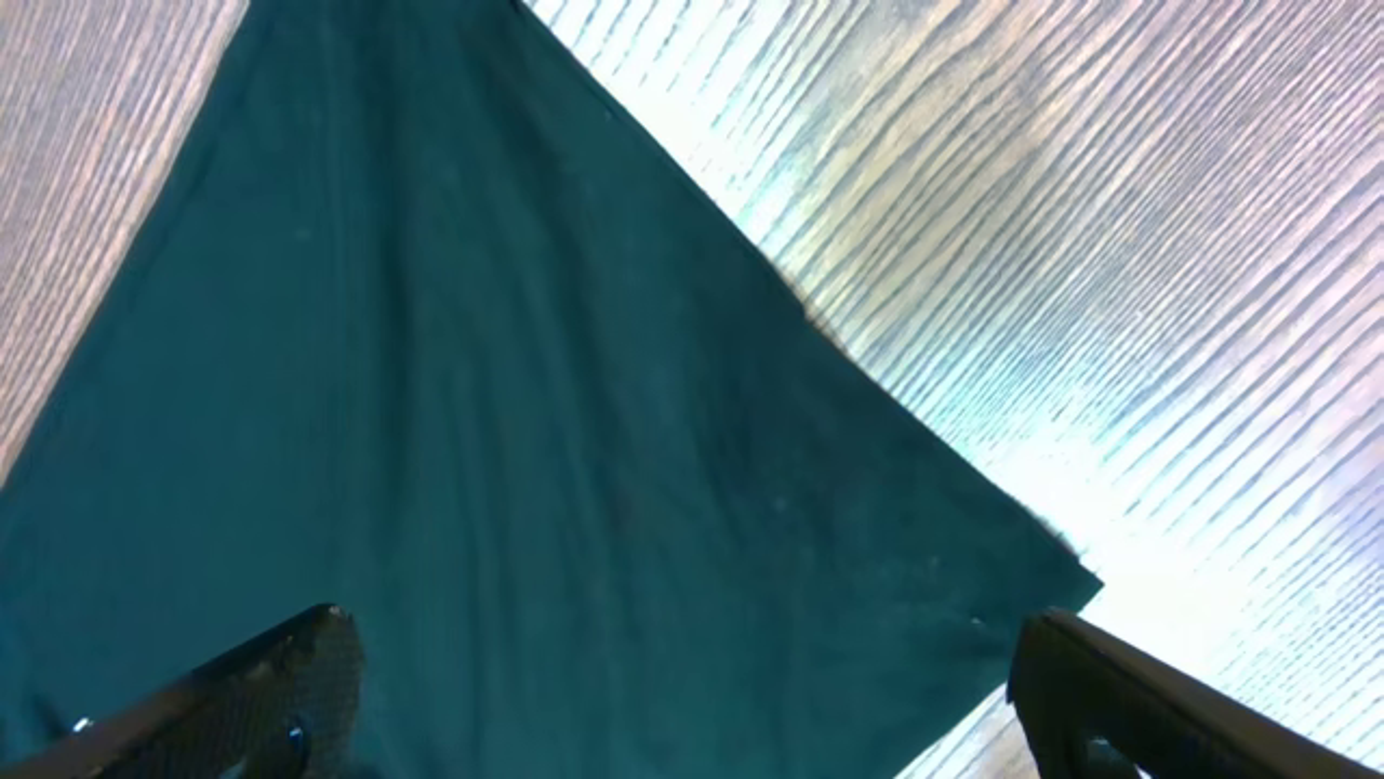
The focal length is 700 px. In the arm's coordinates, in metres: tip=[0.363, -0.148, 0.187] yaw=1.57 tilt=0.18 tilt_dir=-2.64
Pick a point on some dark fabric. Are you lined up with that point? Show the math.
Dark fabric: at (459, 401)
Where the gripper would land: (730, 346)
Offset right in the picture: about -0.115 m
Offset up in the picture: about -0.028 m
Picture right, in the arm's axes = (cos(yaw), sin(yaw)) = (cos(1.57), sin(1.57)) = (0.001, 1.000)
Picture up, in the arm's axes = (-sin(yaw), cos(yaw)) = (-1.000, 0.001)
Move = offset right * picture right + offset up * picture up = -0.115 * (0.001, 1.000) + (-0.028) * (-1.000, 0.001) = (0.028, -0.115) m
Target = tip + move = (0.363, -0.148) + (0.028, -0.115) = (0.391, -0.263) m
Distance to move = sqrt(0.028^2 + (-0.115)^2) = 0.118 m
Lined up (within 0.02 m)? 0.118 >= 0.02, so no
